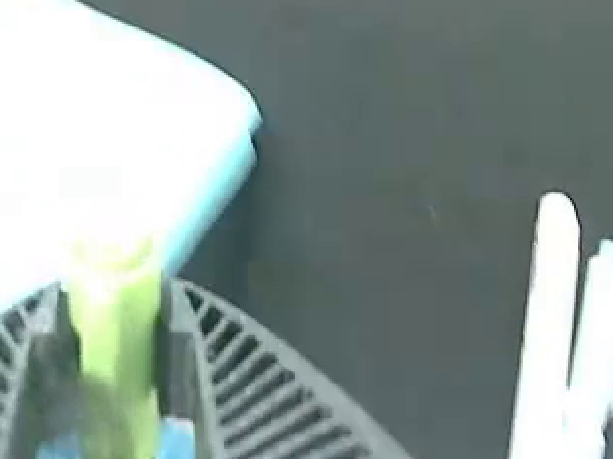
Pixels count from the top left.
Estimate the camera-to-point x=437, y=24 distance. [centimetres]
That's 37.9 cm.
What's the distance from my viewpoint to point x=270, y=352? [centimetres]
Estimated at 11.1 cm.
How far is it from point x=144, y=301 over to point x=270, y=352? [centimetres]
Around 2.1 cm, point to point.
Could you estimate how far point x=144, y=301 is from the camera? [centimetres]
About 12.1 cm from the camera.
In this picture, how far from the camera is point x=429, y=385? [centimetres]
Estimated at 30.3 cm.
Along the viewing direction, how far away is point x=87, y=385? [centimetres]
It's roughly 12.6 cm from the lens.
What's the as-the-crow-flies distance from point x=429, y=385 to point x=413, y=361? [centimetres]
Somewhere around 0.9 cm.
